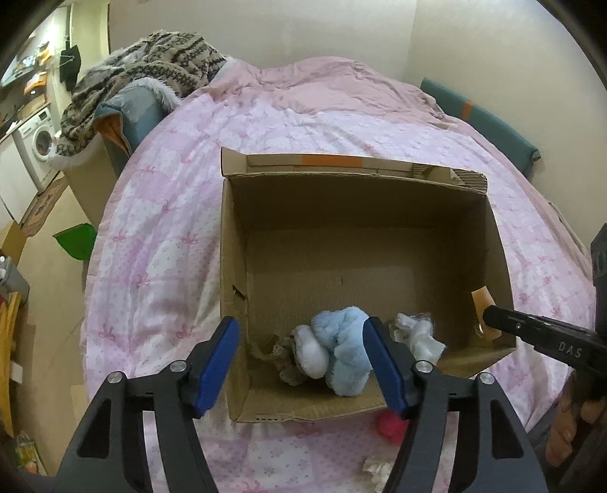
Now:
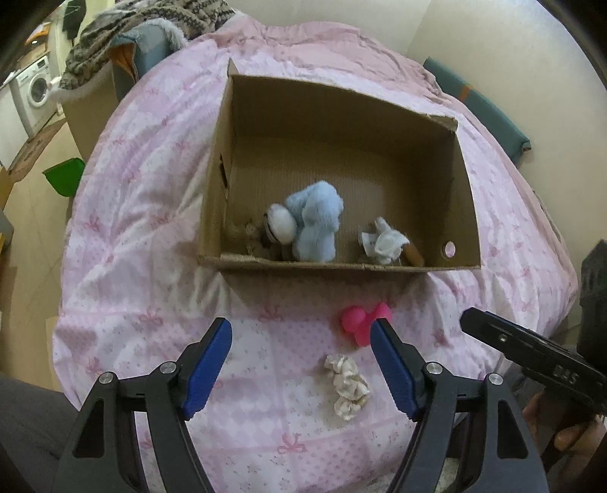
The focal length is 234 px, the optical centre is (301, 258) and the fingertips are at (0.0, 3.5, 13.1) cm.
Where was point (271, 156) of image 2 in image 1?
[288, 254]
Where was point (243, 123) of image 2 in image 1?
[252, 219]
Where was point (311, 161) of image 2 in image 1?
[334, 253]
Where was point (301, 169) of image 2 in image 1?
[323, 266]
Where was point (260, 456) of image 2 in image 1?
out of view
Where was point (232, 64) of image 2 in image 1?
[226, 155]
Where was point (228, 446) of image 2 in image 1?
out of view
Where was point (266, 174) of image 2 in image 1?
[285, 278]
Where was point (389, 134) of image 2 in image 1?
[415, 210]
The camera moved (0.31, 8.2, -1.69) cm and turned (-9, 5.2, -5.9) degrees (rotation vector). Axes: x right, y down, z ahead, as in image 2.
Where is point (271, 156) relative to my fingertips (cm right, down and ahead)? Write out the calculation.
Same point in image 1: (288, 254)
Lens distortion: too large to triangulate
Estimated depth ≈ 27.8 cm
Right of the camera ≈ -3.8 cm
Down from the camera ≈ -13.1 cm
From the fingertips = (right, down, depth) - fingertips = (-3.8, -13.1, 27.8) - (0.0, 3.5, 13.1) = (-3.8, -16.6, 14.7) cm
Between the fingers? no
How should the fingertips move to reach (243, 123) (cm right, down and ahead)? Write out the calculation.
Same point in image 1: (252, 219)
Lens distortion: too large to triangulate
Estimated depth ≈ 24.8 cm
Right of the camera ≈ -7.1 cm
Down from the camera ≈ -16.5 cm
From the fingertips = (right, down, depth) - fingertips = (-7.1, -16.5, 24.8) - (0.0, 3.5, 13.1) = (-7.1, -20.0, 11.7) cm
Between the fingers? no
